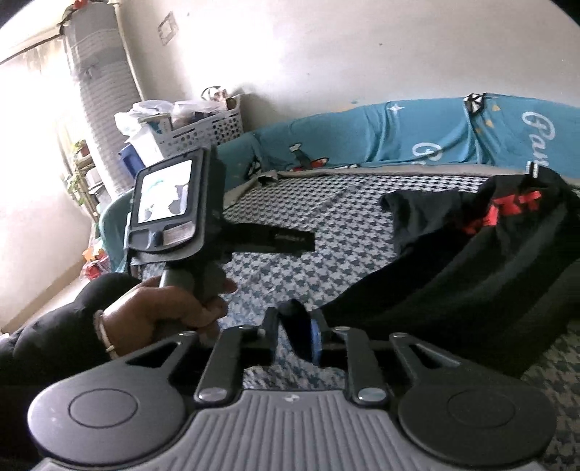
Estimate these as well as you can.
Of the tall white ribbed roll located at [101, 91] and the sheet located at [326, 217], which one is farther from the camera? the tall white ribbed roll
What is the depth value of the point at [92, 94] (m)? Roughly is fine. 0.99 metres
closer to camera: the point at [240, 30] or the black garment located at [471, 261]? the black garment located at [471, 261]
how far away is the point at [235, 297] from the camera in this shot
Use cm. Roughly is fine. 39 centimetres
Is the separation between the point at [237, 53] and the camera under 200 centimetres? yes
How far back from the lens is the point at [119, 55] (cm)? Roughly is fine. 105 centimetres
